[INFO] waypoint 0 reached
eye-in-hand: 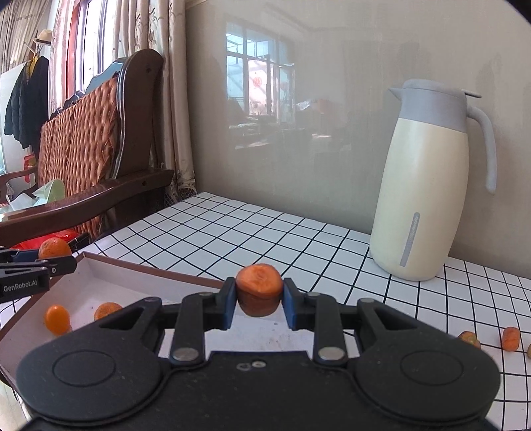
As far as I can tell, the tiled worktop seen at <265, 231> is 44.2 cm from the camera.
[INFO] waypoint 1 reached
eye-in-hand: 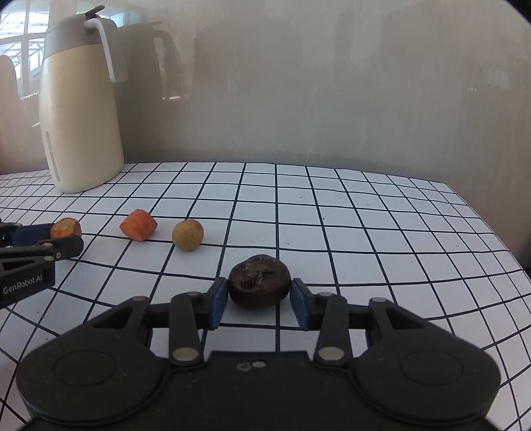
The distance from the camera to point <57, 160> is 25.7 cm.
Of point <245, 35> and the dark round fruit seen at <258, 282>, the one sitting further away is point <245, 35>.
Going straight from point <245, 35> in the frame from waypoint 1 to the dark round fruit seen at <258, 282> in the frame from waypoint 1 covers 35.1 cm.
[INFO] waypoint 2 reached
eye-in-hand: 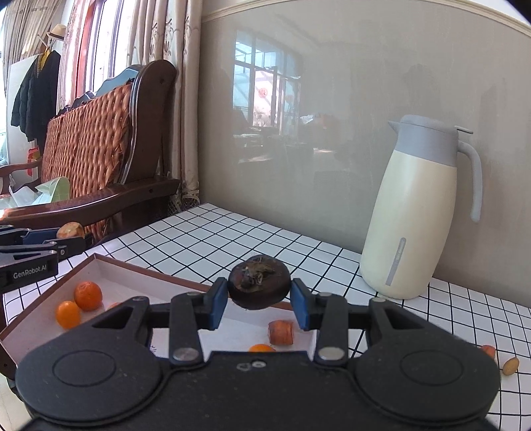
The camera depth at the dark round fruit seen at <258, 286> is 13.4 cm.
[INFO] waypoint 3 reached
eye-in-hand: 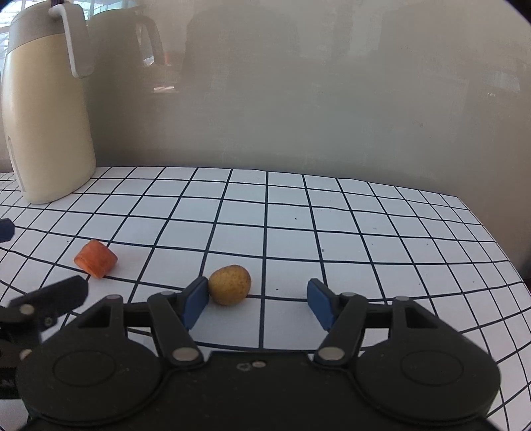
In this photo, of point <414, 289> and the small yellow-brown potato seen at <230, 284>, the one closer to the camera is the small yellow-brown potato seen at <230, 284>.
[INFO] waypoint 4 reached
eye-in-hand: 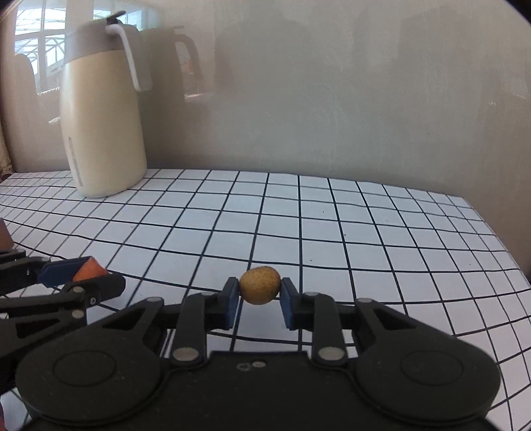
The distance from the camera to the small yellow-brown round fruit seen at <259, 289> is 13.0 cm.
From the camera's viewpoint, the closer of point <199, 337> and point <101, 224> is point <199, 337>.
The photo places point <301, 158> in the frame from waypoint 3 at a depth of 34.7 cm.
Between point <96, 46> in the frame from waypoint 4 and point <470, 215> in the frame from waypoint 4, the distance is 61.5 cm.
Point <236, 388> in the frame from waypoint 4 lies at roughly 4.6 cm from the camera.
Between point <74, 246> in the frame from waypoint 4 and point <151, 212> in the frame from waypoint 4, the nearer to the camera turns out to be point <74, 246> in the frame from waypoint 4.
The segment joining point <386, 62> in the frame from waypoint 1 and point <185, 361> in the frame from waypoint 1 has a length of 43.6 cm.
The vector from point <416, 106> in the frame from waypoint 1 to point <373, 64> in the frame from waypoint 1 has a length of 10.6 cm.
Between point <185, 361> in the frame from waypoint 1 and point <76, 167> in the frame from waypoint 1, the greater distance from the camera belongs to point <76, 167> in the frame from waypoint 1.
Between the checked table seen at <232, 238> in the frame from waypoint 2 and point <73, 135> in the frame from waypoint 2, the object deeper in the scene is point <73, 135> in the frame from waypoint 2.
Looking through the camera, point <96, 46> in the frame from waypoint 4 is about 21.0 cm away.
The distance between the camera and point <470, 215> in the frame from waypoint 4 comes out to 29.6 cm.
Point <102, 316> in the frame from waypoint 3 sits 7.2 cm from the camera.
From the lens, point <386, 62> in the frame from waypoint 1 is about 29.1 cm away.
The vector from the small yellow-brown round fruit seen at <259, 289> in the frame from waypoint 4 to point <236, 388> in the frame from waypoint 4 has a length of 8.4 cm.
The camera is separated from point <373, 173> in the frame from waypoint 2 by 43.4 cm.
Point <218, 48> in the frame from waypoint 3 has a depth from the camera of 25.9 cm.
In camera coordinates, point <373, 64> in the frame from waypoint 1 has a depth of 29.7 cm.
